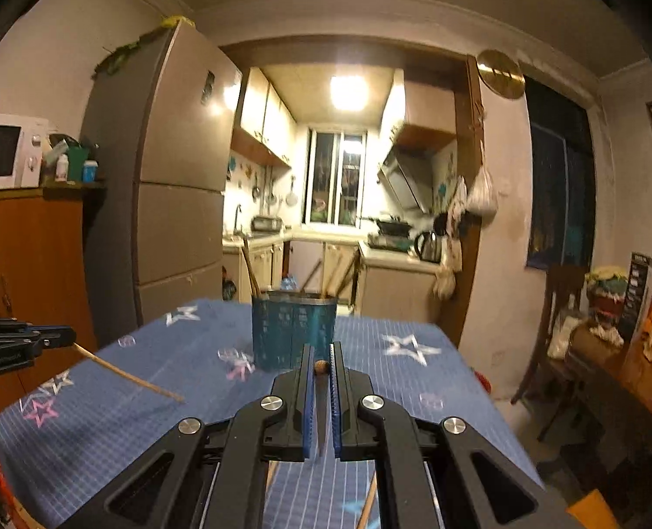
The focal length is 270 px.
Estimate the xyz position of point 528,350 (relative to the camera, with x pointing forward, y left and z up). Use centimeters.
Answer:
(130.4, -132.1, -52.9)

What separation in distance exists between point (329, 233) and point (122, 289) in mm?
2719

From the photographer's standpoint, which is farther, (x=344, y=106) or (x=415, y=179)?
(x=344, y=106)

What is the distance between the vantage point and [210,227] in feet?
3.764

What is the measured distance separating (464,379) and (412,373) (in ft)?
0.363

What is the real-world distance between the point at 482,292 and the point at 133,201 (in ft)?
5.371

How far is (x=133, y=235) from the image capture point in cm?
72.0

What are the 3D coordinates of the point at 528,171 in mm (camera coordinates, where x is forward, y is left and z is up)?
(1158, -1170, 559)

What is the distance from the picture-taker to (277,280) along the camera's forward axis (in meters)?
2.688

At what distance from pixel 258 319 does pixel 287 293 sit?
0.079 m

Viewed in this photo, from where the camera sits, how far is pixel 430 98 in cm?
141.1

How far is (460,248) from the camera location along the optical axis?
134.8 cm

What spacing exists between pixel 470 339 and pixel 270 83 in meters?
2.644

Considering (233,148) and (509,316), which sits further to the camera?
(233,148)

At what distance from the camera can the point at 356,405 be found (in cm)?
8.0

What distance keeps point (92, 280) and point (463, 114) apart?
2099mm

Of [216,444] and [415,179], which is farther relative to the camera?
[415,179]

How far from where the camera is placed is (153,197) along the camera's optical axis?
0.767 m

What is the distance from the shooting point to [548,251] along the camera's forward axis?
1270 mm

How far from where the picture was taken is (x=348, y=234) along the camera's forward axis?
132.03 inches

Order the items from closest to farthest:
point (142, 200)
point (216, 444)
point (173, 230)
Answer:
point (216, 444) → point (142, 200) → point (173, 230)

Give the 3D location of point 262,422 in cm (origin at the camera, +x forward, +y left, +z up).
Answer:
(6.7, 1.9, -4.6)

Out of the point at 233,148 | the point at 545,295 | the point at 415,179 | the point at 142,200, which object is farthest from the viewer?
the point at 233,148
